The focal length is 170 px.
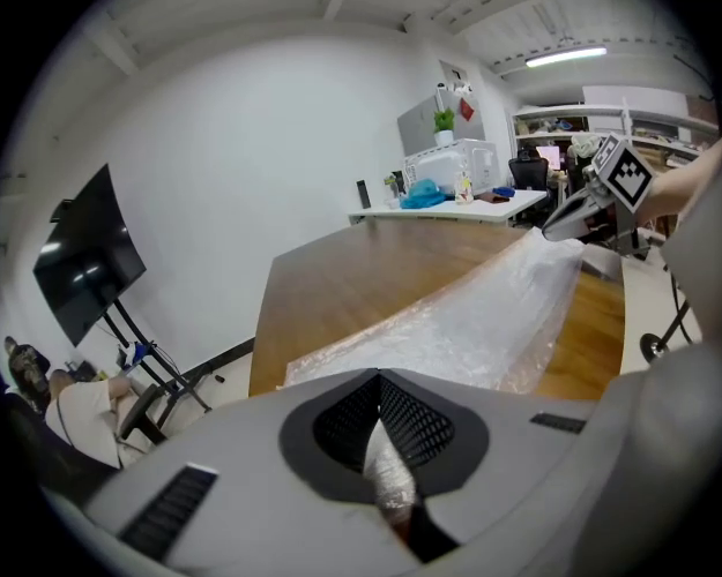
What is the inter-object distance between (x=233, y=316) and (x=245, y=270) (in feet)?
1.280

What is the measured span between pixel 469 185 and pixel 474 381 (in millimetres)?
644

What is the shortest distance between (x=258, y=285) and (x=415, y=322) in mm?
1306

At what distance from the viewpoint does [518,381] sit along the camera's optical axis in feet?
0.332

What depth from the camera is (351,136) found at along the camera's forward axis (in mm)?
1056

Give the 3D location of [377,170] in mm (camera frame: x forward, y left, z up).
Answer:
(1236, -122, 956)

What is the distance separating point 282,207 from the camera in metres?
1.081

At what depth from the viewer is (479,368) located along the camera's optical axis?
0.125 metres

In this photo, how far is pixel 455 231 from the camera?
40.5 centimetres

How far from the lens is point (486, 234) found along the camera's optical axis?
1.107 ft

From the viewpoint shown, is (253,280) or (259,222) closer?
(259,222)

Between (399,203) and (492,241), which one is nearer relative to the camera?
(492,241)

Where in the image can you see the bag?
[476,328]

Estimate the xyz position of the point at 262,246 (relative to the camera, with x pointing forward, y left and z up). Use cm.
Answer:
(112.2, 69.0, 29.2)

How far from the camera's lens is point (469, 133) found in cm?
88.9

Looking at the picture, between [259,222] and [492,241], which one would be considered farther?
[259,222]

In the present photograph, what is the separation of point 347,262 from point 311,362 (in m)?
0.277

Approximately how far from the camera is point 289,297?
34.3 centimetres
